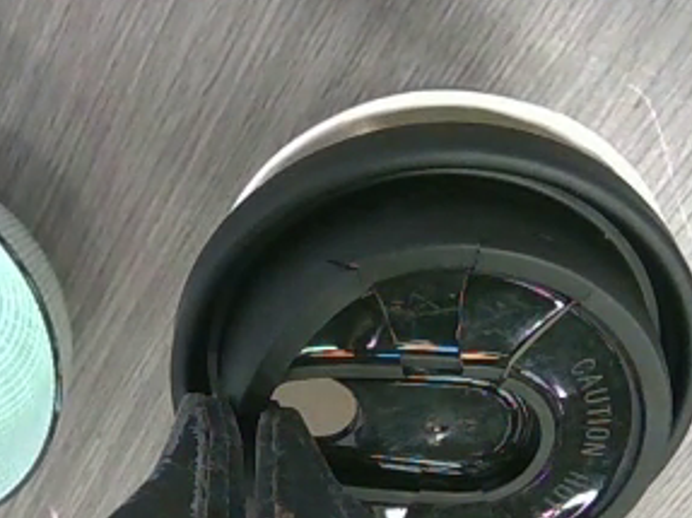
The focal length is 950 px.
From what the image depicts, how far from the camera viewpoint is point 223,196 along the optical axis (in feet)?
0.953

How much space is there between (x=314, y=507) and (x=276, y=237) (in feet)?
0.186

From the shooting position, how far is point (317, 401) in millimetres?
147

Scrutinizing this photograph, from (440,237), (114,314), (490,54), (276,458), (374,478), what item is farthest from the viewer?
(114,314)

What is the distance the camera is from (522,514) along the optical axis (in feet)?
0.522

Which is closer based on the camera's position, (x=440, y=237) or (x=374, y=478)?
(x=440, y=237)

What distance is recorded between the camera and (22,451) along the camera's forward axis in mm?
266

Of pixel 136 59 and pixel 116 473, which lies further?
pixel 116 473

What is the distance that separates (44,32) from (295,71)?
7.7 centimetres

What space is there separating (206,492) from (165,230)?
204mm

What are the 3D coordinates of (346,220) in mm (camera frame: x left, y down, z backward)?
(0, -6, -140)

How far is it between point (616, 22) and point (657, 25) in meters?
0.011

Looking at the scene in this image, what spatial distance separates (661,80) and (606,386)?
14.6 cm

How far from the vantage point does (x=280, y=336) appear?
0.136 m

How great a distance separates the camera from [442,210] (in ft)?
0.447

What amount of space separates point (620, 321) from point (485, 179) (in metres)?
0.028

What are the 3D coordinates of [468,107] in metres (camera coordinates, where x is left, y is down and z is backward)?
(-0.021, -0.026, -0.165)

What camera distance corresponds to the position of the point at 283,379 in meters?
0.141

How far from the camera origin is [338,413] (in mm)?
149

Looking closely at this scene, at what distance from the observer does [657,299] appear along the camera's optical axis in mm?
151

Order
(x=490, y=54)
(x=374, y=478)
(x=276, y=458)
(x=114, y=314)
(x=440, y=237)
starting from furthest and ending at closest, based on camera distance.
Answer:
(x=114, y=314) → (x=490, y=54) → (x=374, y=478) → (x=440, y=237) → (x=276, y=458)

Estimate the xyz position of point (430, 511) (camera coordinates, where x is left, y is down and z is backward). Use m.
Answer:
(-0.014, 0.042, -0.157)

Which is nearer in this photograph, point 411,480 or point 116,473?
point 411,480
